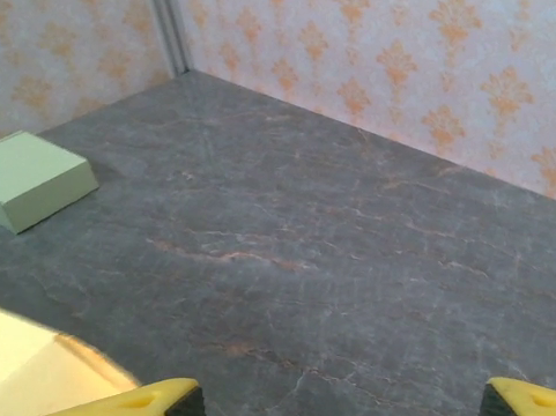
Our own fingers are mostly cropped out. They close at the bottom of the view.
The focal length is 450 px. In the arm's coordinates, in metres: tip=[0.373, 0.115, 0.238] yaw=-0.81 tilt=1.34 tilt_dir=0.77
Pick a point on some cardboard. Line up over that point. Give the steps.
Cardboard: pixel (16, 357)
Going straight down, the gripper lands: below the picture
Error right in the picture ≈ -0.109 m
Error up in the picture ≈ 0.036 m
Picture right, in the arm's axes = (cos(yaw), sin(yaw)) = (cos(-0.81), sin(-0.81)) = (0.689, -0.724)
Picture up, in the arm's axes = (-sin(yaw), cos(yaw)) = (0.724, 0.689)
Move = error right × picture right + error up × picture up = -0.109 × (0.689, -0.724) + 0.036 × (0.724, 0.689) = (-0.049, 0.104) m
Target = tip + move = (0.373, 0.115) + (-0.049, 0.104) = (0.324, 0.219) m
Length of the move = √((-0.049)² + 0.104²) = 0.115 m
Lined up before moving (within 0.02 m)? 0.115 ≥ 0.02, so no
